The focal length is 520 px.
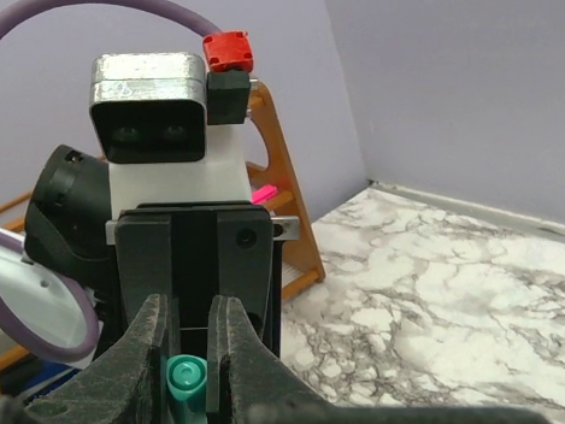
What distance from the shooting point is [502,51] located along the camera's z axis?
70.4cm

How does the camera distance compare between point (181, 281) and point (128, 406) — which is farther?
point (181, 281)

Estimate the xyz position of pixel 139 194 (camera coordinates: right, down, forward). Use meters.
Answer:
(-0.059, -0.007, 0.209)

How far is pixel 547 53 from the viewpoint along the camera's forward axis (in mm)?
661

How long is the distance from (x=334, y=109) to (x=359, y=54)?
105 millimetres

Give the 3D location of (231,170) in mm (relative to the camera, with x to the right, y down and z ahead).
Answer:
(-21, -17, 211)

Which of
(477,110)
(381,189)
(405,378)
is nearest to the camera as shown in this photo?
(405,378)

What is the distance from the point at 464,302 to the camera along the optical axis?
0.668 metres

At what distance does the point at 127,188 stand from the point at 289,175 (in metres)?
0.495

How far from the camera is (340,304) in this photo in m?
0.729

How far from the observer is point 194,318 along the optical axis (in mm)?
209

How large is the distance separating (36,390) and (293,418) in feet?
2.477

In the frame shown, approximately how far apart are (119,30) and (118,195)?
59.1 cm

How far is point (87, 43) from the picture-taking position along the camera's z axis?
2.297 ft

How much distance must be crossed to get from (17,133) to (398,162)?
0.629 m

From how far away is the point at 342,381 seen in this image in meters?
0.607

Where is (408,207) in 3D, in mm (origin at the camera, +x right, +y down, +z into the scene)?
(206, -6, 899)

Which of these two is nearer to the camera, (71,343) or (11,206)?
(71,343)

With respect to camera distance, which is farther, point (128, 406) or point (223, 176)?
point (223, 176)

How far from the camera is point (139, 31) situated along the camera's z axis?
0.736 meters

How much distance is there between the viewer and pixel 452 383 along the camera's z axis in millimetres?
568

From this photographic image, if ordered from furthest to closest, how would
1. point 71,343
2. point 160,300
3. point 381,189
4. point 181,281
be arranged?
1. point 381,189
2. point 71,343
3. point 181,281
4. point 160,300

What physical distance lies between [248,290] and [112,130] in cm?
7.8
